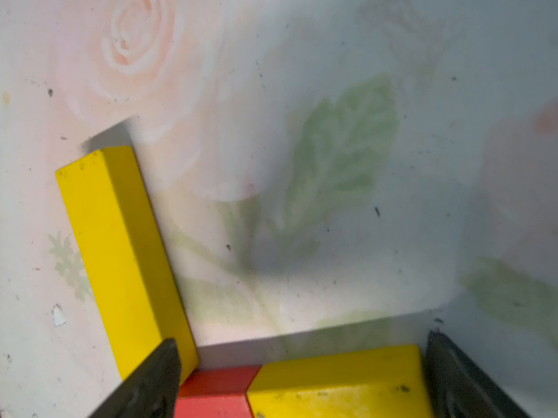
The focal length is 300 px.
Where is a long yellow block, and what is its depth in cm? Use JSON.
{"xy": [349, 393], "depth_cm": 9.1}
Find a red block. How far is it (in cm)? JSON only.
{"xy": [211, 410], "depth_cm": 11.0}
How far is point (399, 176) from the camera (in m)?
0.093
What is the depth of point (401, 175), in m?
0.093
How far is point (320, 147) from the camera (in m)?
0.100
